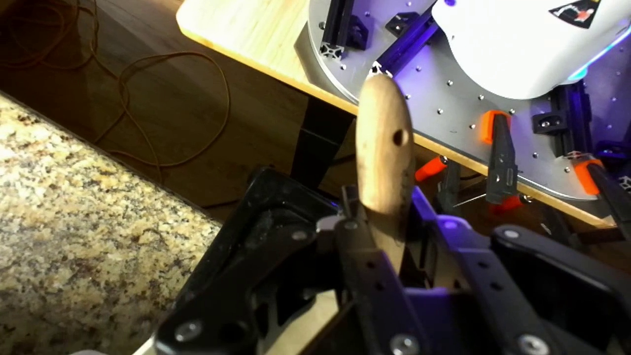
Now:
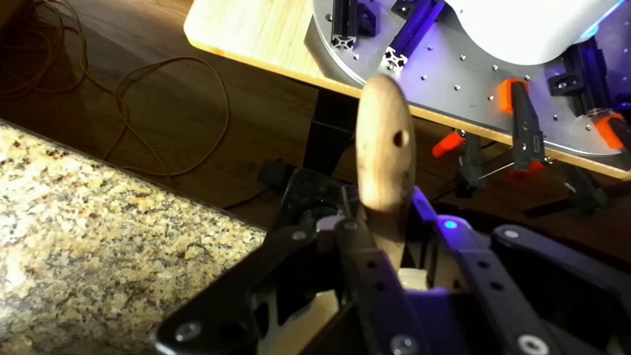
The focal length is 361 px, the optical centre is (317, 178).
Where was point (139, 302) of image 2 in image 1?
[83, 281]
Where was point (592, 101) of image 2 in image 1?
[572, 143]
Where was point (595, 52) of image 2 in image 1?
[582, 96]
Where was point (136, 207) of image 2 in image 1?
[98, 184]
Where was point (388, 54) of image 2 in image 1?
[375, 69]
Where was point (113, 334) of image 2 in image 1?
[50, 309]
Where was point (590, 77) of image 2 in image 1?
[573, 119]
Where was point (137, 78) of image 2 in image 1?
[144, 66]
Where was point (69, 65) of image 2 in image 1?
[79, 45]
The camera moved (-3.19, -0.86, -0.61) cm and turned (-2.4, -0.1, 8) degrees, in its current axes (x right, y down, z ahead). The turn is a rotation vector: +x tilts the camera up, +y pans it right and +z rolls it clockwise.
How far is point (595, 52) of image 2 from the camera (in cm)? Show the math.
Same point in image 1: (582, 96)
Lens distortion: small
Without the rotation = (582, 96) rotated by (2.4, 0.1, -8) degrees = (571, 43)
Disparity in x = 571 - 595 = -24 px
Pixels from centre = 571 - 317 = 254 px
Depth = (focal length × move right - pixels from centre × move ahead) / disparity = (361 × (-3.19) - 254 × (-0.61)) / (-24) = (-1151.59 - (-154.94)) / (-24) = -996.65 / (-24) = 41.5 cm
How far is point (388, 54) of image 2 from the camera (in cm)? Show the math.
Same point in image 1: (375, 69)
Lens distortion: small
Without the rotation = (375, 69) rotated by (2.4, 0.1, -8) degrees = (359, 45)
Disparity in x = 359 - 388 = -29 px
Pixels from centre = 359 - 317 = 42 px
Depth = (focal length × move right - pixels from centre × move ahead) / disparity = (361 × (-3.19) - 42 × (-0.61)) / (-29) = (-1151.59 - (-25.62)) / (-29) = -1125.97 / (-29) = 38.8 cm
